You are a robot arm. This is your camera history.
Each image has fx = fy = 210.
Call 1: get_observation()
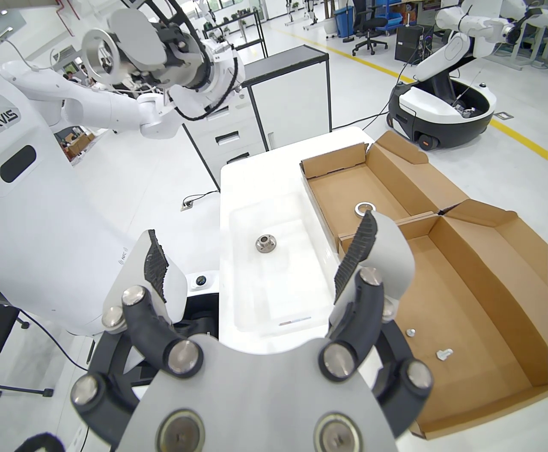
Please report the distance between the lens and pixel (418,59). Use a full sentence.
Looking through the camera, pixel (418,59) is about 2.76 metres away.
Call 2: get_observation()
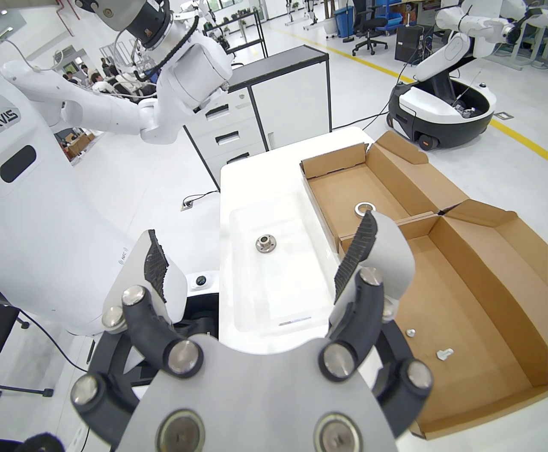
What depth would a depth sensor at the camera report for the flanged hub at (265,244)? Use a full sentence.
Seen from the camera, the flanged hub at (265,244) lies at a depth of 0.53 metres.
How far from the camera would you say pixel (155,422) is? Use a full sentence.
Pixel (155,422) lies at roughly 0.05 metres from the camera.
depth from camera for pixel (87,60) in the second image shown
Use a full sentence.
The estimated depth of pixel (87,60) in the second image shown from the camera is 4.60 metres.
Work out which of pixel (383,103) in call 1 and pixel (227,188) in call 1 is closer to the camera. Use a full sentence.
Between pixel (383,103) in call 1 and pixel (227,188) in call 1, the lens is nearest to pixel (227,188) in call 1.
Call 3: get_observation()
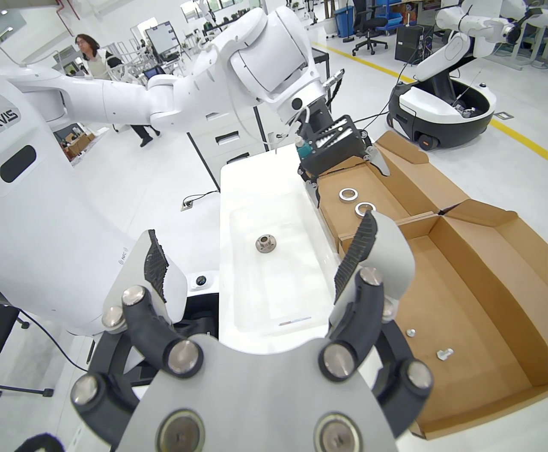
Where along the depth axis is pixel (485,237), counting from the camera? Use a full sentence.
The photo places pixel (485,237) at a depth of 0.36 metres.
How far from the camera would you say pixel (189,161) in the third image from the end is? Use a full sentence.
The photo places pixel (189,161) in the third image from the end at a depth of 2.50 metres.
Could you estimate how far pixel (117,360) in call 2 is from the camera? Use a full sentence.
Pixel (117,360) in call 2 sits 0.07 metres from the camera.
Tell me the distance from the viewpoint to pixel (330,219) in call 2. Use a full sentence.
The camera is separated from pixel (330,219) in call 2 by 0.56 metres.
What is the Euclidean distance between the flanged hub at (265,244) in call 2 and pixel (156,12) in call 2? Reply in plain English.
Straight-line distance, the flanged hub at (265,244) in call 2 to pixel (156,12) in call 2: 0.47 metres.
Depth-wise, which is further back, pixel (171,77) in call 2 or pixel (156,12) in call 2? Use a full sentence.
Between pixel (171,77) in call 2 and pixel (156,12) in call 2, the one lying at greater depth is pixel (171,77) in call 2.
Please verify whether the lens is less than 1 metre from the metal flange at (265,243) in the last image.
Yes
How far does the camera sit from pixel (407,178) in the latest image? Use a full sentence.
Pixel (407,178) in the latest image sits 0.50 metres from the camera.
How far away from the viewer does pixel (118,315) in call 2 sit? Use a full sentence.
From where the picture was taken, pixel (118,315) in call 2 is about 0.07 metres away.
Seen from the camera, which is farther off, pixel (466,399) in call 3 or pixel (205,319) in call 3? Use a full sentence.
Measured from the camera, the farther of pixel (466,399) in call 3 and pixel (205,319) in call 3 is pixel (205,319) in call 3.
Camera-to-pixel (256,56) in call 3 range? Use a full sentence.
The camera sees pixel (256,56) in call 3 at a depth of 0.27 metres.
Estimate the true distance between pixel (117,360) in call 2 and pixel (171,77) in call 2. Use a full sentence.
The 3D distance between pixel (117,360) in call 2 and pixel (171,77) in call 2 comes to 0.42 metres.
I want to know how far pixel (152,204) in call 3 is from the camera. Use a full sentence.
The range from the camera to pixel (152,204) in call 3 is 2.12 metres.
